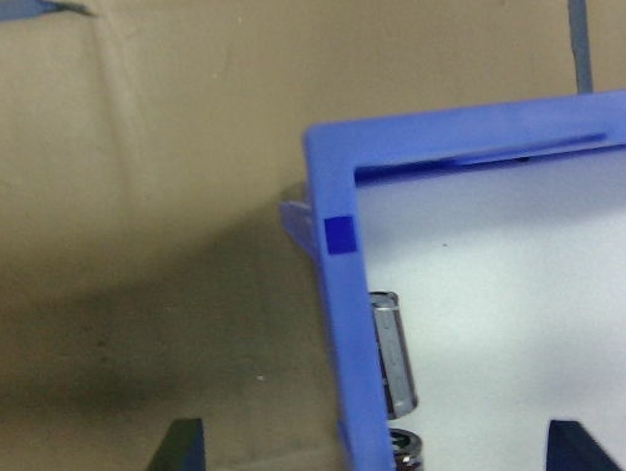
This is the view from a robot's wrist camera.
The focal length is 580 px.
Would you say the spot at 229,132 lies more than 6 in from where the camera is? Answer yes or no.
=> Yes
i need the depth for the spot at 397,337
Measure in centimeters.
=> The depth is 27.8 cm.
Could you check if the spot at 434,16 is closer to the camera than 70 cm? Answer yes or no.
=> Yes
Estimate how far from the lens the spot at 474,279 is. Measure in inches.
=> It's roughly 11.2 in from the lens.
